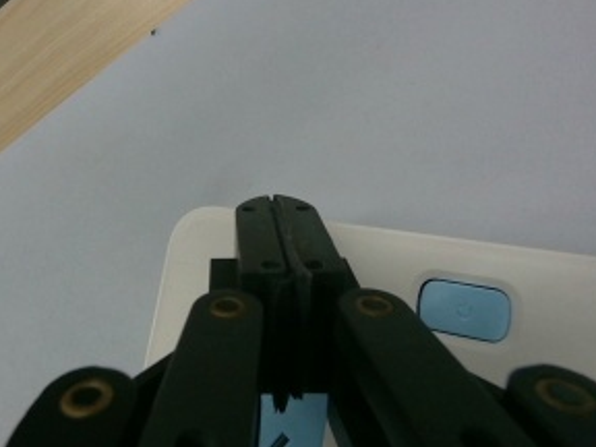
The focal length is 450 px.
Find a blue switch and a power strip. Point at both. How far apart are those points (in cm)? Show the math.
Blue switch: at (462, 309), depth ≈ 9.7 cm
Power strip: at (590, 303), depth ≈ 9.0 cm
Difference across the image ≈ 2.2 cm
Depth difference = 9.7 - 9.0 = 0.7 cm
Distance = √(difference across the image² + depth difference²) = √(2.2² + 0.7²) = 2.3 cm
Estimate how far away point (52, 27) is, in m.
0.23
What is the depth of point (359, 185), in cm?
13.9
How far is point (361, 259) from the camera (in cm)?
10.6
